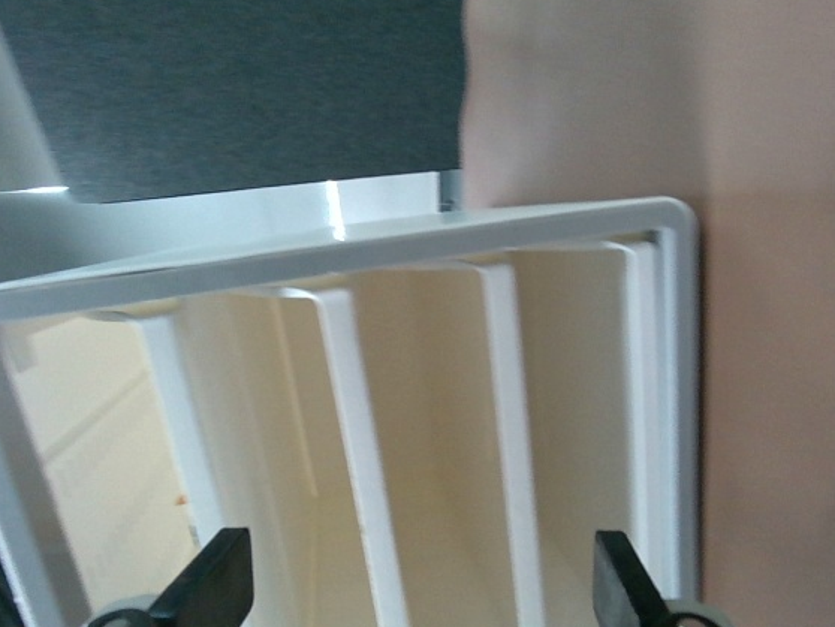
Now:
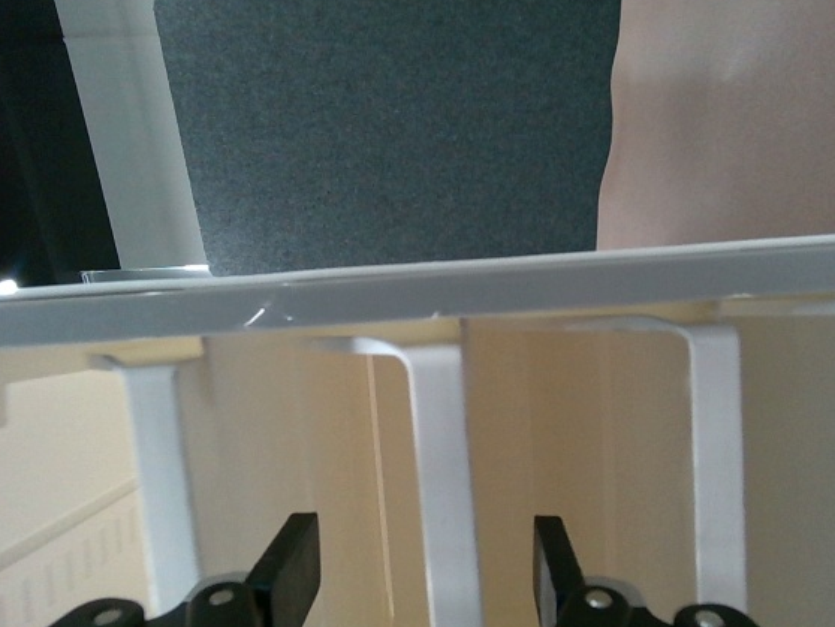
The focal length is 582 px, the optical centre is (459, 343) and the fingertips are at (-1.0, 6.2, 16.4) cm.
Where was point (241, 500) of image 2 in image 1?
[214, 397]
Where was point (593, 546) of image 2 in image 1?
[457, 420]
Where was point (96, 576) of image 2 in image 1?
[114, 448]
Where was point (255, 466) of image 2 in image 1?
[217, 374]
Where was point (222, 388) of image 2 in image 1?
[194, 323]
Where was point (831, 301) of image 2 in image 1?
[570, 243]
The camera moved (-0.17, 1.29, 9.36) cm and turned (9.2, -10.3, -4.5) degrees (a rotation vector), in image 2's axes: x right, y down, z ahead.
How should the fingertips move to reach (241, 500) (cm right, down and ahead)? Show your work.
Match in image 1: (214, 397)
Lens distortion: small
Without the rotation = (214, 397) rotated by (-9.2, 10.3, 4.5) degrees = (318, 473)
Disparity in x = 318 − 241 = 77 px
Pixels from centre = 318 − 459 = -141 px
Depth = (focal length × move right − pixels from centre × move ahead) / disparity = (582 × (-0.17) − (-141) × 9.36) / 77 = (-98.94 − (-1319.76)) / 77 = 1220.82 / 77 = 15.9 cm
Right of the camera = (x − centre x) × depth / focal length = (241 − 459) × 15.9 / 582 = -6.0 cm
Down from the camera = (y − centre y) × depth / focal length = (500 − 343) × 15.9 / 582 = 4.3 cm
Offset = (right, down, depth) − fingertips = (-6.0, 4.3, 15.9) − (-1.0, 6.2, 16.4) = (-5.0, -1.9, -0.5) cm
Would closing now pinch that exact spot? no
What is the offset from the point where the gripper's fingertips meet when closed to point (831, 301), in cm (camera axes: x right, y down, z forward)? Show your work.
Match in image 1: (570, 243)
Lens distortion: small
Without the rotation = (570, 243) rotated by (-9.2, 10.3, 4.5) degrees = (686, 348)
Disparity in x = 686 − 831 = -145 px
Pixels from centre = 686 − 459 = 227 px
Depth = (focal length × move right − pixels from centre × move ahead) / disparity = (582 × (-0.17) − 227 × 9.36) / (-145) = (-98.94 − 2124.72) / (-145) = -2223.66 / (-145) = 15.3 cm
Right of the camera = (x − centre x) × depth / focal length = (831 − 459) × 15.3 / 582 = 9.8 cm
Down from the camera = (y − centre y) × depth / focal length = (301 − 343) × 15.3 / 582 = -1.1 cm
Offset = (right, down, depth) − fingertips = (9.8, -1.1, 15.3) − (-1.0, 6.2, 16.4) = (10.8, -7.3, -1.1) cm
Would closing now pinch that exact spot? no
